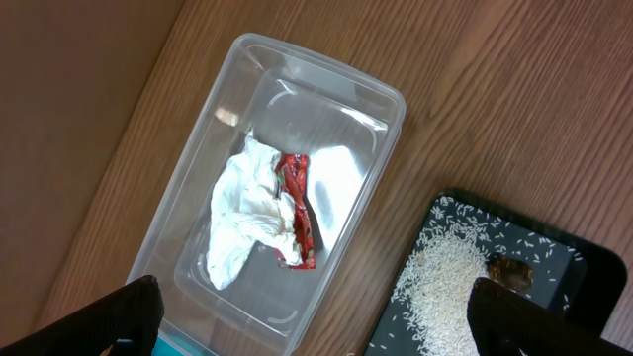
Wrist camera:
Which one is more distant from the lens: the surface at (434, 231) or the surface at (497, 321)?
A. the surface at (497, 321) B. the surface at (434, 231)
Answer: B
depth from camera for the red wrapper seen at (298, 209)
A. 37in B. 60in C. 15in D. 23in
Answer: C
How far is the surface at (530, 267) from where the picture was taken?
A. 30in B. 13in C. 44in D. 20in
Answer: B
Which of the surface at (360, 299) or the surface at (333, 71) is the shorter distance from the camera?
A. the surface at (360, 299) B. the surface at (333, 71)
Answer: B
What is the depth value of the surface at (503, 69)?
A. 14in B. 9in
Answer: A
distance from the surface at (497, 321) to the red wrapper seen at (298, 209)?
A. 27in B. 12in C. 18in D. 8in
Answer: B
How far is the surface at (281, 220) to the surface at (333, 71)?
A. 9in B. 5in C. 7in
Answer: C
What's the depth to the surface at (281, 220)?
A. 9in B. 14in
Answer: B
